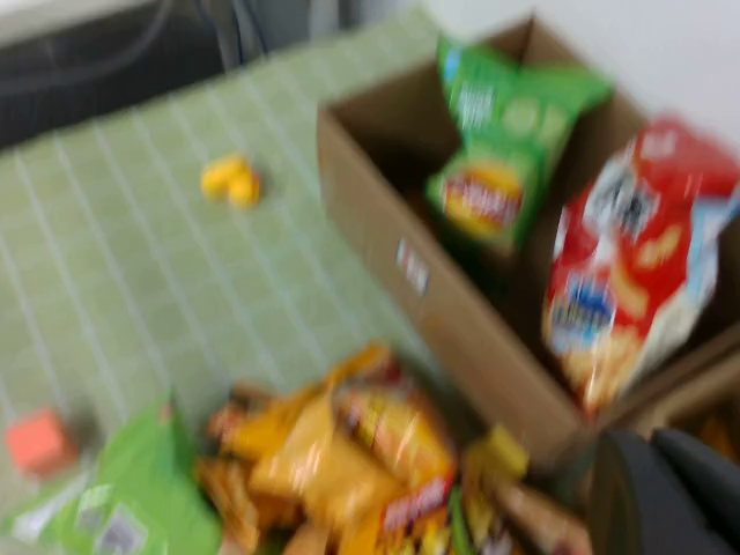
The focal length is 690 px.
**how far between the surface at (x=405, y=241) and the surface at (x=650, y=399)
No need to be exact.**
It comes to 19 cm.

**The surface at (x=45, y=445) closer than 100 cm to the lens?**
yes

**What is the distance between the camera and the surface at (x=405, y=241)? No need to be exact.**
That's 49 cm.

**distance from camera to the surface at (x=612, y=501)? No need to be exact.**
Approximately 10 cm.

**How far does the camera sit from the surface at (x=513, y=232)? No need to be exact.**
I'd say 55 cm.

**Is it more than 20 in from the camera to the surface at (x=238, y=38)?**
yes

